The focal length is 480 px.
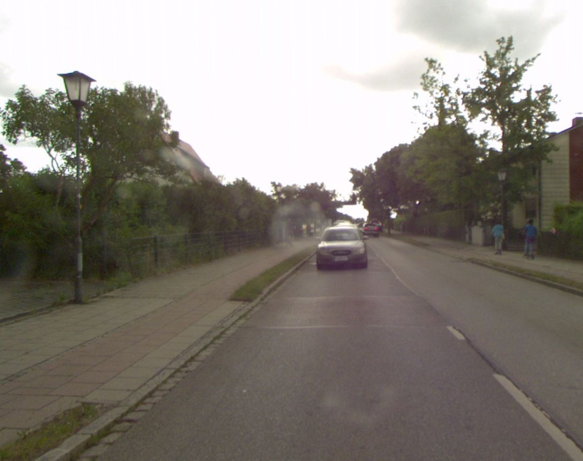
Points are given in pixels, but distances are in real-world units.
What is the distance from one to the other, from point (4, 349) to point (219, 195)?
16713 millimetres

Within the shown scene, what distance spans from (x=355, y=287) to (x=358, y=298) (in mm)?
1895

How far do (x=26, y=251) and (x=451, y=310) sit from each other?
1028 centimetres

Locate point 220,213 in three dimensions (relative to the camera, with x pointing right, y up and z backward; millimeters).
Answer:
(-2981, 778, -21913)

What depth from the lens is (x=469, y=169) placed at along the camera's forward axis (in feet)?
97.5

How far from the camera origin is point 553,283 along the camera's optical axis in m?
10.9

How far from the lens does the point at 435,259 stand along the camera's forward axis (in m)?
20.1

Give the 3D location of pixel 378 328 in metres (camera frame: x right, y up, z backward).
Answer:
(1.41, -1.52, -7.39)

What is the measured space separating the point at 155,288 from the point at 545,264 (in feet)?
41.7

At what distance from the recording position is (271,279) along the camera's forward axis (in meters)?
13.2

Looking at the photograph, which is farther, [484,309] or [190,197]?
[190,197]

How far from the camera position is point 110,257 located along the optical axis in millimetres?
12491

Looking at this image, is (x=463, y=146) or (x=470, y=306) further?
(x=463, y=146)

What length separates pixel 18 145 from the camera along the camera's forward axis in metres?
12.4

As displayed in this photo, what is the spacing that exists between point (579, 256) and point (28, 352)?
52.6 ft

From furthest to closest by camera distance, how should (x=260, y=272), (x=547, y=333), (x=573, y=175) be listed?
(x=573, y=175), (x=260, y=272), (x=547, y=333)

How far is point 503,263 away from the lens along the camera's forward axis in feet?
54.5

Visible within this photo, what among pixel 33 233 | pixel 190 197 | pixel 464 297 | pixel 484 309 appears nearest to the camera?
pixel 484 309

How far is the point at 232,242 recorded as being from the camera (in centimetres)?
2194

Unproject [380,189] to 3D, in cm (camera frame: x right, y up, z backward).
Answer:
(1154, 521, -5935)

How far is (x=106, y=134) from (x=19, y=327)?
4682 millimetres

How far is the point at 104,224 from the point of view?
13523 mm

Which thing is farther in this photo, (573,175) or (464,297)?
(573,175)
